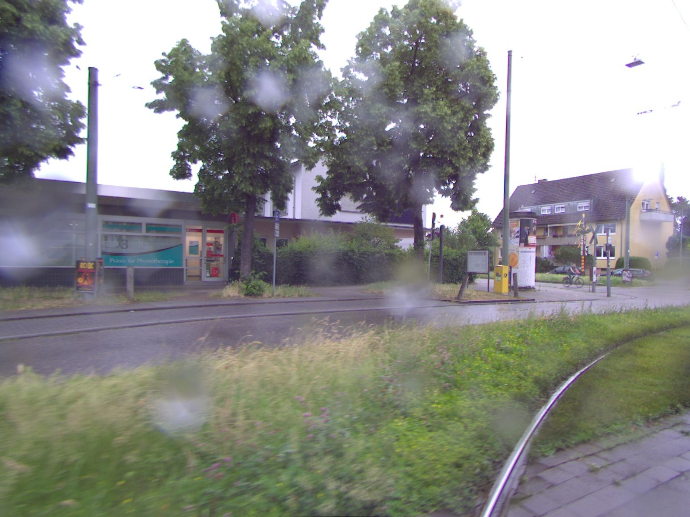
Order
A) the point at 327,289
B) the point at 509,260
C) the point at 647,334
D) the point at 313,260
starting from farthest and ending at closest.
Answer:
the point at 509,260 > the point at 313,260 > the point at 327,289 > the point at 647,334

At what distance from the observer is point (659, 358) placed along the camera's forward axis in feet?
20.4

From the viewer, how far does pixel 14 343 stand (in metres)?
6.88

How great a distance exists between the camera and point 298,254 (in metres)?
20.9

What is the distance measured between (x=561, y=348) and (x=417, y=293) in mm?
9944

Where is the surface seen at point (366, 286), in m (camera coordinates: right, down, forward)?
(0.94, 1.17, 18.70)

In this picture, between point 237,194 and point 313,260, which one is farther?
point 313,260

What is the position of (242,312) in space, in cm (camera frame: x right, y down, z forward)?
(-261, 132, 1081)

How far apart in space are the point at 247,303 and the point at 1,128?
749cm

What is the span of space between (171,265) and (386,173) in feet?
33.5

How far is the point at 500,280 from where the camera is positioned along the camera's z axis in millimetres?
19546

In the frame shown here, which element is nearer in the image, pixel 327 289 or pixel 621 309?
pixel 621 309

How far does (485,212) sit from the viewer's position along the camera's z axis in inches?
2454

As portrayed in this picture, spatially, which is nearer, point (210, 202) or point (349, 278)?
point (210, 202)

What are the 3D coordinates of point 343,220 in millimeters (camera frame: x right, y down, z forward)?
(-93, -2292, 26892)

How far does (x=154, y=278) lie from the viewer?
1854cm

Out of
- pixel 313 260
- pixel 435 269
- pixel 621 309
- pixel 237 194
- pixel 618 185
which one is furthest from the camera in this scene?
pixel 618 185

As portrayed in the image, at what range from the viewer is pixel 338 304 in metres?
13.2

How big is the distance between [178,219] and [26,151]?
26.3ft

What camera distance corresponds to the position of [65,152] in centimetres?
1381

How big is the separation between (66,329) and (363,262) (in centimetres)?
1592

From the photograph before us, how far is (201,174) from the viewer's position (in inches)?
580

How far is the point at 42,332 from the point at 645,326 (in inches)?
493
